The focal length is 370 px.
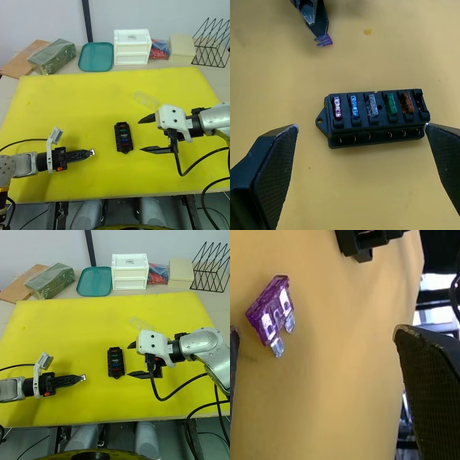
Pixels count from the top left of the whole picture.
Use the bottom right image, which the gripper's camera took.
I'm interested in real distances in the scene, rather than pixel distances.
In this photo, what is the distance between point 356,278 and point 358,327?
29 millimetres

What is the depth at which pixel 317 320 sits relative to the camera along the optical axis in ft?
0.479

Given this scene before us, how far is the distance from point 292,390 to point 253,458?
0.029m

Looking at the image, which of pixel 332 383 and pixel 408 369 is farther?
pixel 332 383

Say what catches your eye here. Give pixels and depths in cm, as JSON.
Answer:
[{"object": "purple fuse", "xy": [273, 313], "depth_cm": 10.5}]

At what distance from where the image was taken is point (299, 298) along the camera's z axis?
0.131 m

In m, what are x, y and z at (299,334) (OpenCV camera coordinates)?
(-0.016, -0.004, 0.128)

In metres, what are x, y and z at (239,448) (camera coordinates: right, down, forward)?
(-0.026, 0.025, 0.090)

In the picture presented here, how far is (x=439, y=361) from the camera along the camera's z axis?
7.7cm

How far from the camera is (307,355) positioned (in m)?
0.132

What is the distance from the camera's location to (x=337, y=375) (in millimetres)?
161

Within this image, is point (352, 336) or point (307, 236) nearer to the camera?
point (307, 236)

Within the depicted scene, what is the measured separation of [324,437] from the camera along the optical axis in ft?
0.455

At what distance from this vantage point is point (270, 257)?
114 millimetres

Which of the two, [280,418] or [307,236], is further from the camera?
[307,236]

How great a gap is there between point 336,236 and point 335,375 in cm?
7.0

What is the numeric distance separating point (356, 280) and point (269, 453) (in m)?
0.128

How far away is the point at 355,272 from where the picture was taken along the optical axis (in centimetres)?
20.8
